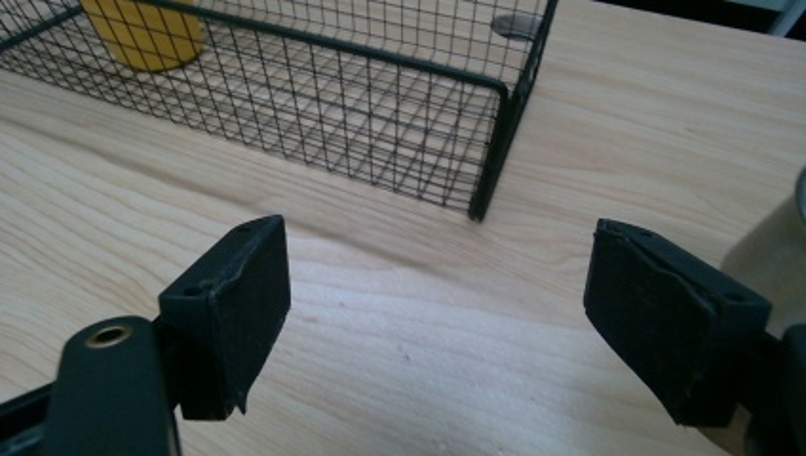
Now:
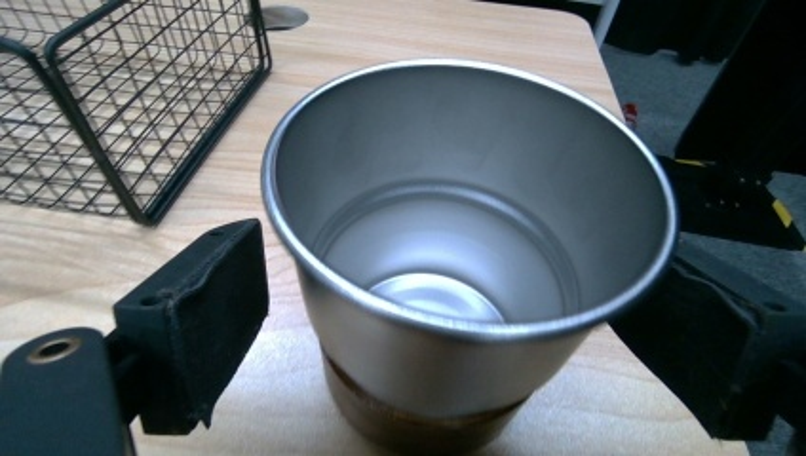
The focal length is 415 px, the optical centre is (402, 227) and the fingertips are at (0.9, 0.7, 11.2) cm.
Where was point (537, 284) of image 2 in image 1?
out of view
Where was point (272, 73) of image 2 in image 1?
[535, 86]
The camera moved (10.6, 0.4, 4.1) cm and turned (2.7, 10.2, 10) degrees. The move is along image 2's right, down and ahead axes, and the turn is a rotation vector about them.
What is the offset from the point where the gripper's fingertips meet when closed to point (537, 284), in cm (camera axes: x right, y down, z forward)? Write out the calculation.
Same point in image 1: out of view, so can't triangulate
Depth by eye ~ 12.3 cm
Right of the camera = (x - centre x) * depth / focal length = (537 - 402) * 12.3 / 415 = 4.0 cm
Down from the camera = (y - centre y) * depth / focal length = (284 - 227) * 12.3 / 415 = 1.7 cm
Offset = (right, down, depth) - fingertips = (4.0, 1.7, 12.3) - (0.9, 0.7, 11.2) = (3.1, 1.0, 1.1) cm
Between the fingers? maybe
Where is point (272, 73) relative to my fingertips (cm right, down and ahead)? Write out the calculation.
Same point in image 1: (535, 86)
Lens distortion: small
Corrected for the turn = (535, 86) rotated by (-2.7, -10.2, -10) degrees = (433, 98)
Disparity in x = 433 - 272 = 161 px
Pixels from centre = 433 - 402 = 31 px
Depth = (focal length * move right - pixels from centre * move ahead) / disparity = (415 * 10.6 - 31 * 4.1) / 161 = (4399 - 127.1) / 161 = 4271.9 / 161 = 26.5 cm
Right of the camera ~ -8.3 cm
Down from the camera ~ -10.0 cm
Offset = (right, down, depth) - fingertips = (-8.3, -10.0, 26.5) - (0.9, 0.7, 11.2) = (-9.2, -10.7, 15.3) cm
Between the fingers? no
